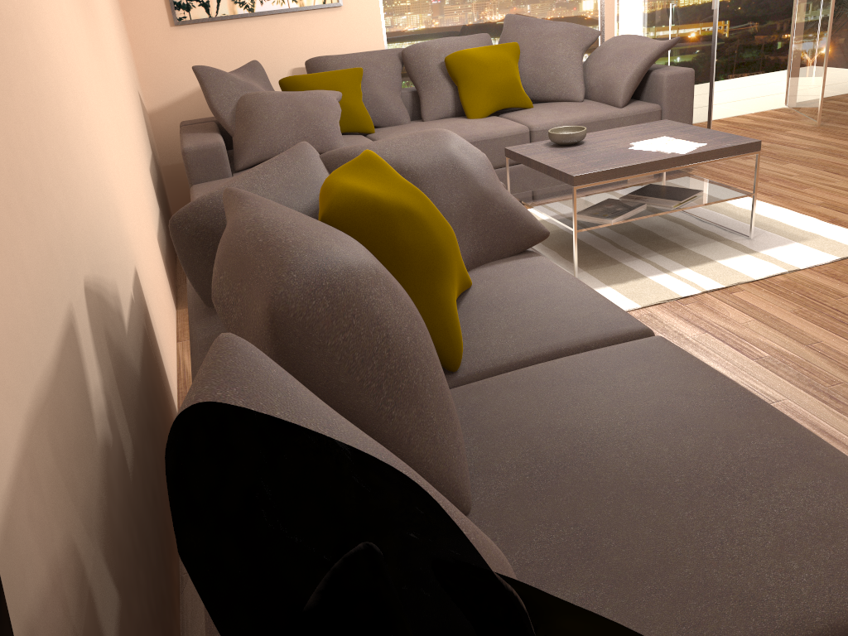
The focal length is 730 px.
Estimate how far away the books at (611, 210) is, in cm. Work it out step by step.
Edge pixels: (578, 221), (644, 202)
True size: about 37.5 cm
Size in pixels = sqrt((644 - 578)^2 + (221 - 202)^2) = 69 px
Depth = focal length * true size / size in pixels = 730 * 37.5 / 69 = 396.7 cm
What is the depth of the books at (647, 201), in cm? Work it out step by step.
Edge pixels: (621, 197), (680, 205)
True size: about 33.6 cm
Size in pixels = sqrt((680 - 621)^2 + (205 - 197)^2) = 60 px
Depth = focal length * true size / size in pixels = 730 * 33.6 / 60 = 408.8 cm
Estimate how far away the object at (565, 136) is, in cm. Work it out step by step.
Edge pixels: (548, 134), (586, 134)
True size: about 22.2 cm
Size in pixels = 586 - 548 = 38 px
Depth = focal length * true size / size in pixels = 730 * 22.2 / 38 = 426.5 cm
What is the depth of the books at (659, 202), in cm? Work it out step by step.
Edge pixels: (621, 197), (694, 198)
True size: about 41.1 cm
Size in pixels = sqrt((694 - 621)^2 + (198 - 197)^2) = 73 px
Depth = focal length * true size / size in pixels = 730 * 41.1 / 73 = 411.0 cm
